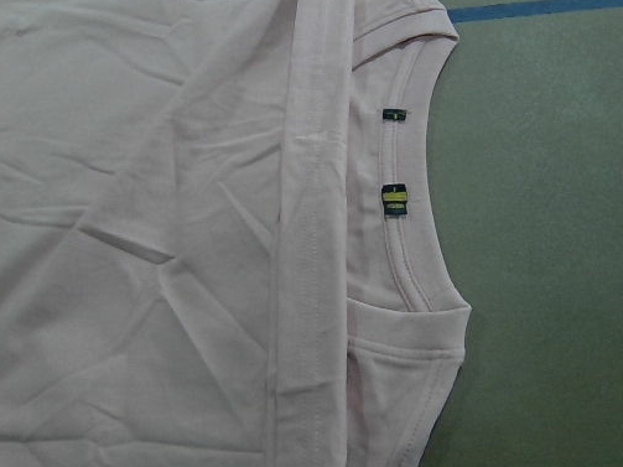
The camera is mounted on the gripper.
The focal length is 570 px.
Prompt: Let me know the depth of the spot at (460, 453).
Response: 233 mm

Prompt: Give me the depth of the spot at (567, 331).
Response: 243 mm

Prompt: Check: the spot at (316, 430) nearer than 130 mm to camera?
Response: no

Prompt: The spot at (253, 416) and the spot at (404, 155): which one is nearer to the camera?
Response: the spot at (253, 416)

Prompt: Checking: how far is the spot at (253, 416) from the spot at (522, 31)?
Response: 243 mm

Prompt: Is the spot at (406, 195) at less than 600 mm from the camera?
Response: yes

Prompt: How far is the spot at (316, 430) from the spot at (460, 453)?
Response: 60 mm

